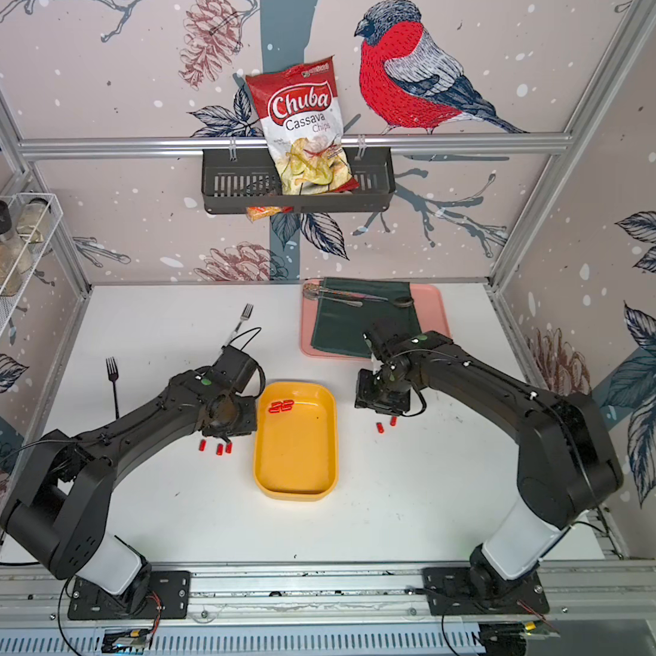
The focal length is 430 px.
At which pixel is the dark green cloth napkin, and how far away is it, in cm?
(351, 330), 111.9 cm
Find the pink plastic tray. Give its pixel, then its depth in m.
(430, 302), 1.179 m
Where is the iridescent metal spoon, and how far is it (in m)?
(315, 293), 1.202 m
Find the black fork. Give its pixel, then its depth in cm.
(111, 363), 105.1 cm
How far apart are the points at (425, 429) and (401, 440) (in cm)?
6.1
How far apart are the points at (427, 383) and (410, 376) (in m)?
0.035
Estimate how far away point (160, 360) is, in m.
1.067
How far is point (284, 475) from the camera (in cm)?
88.0
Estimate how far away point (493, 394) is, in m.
0.540
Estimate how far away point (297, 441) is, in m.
0.926
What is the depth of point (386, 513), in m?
0.840
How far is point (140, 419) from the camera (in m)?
0.530
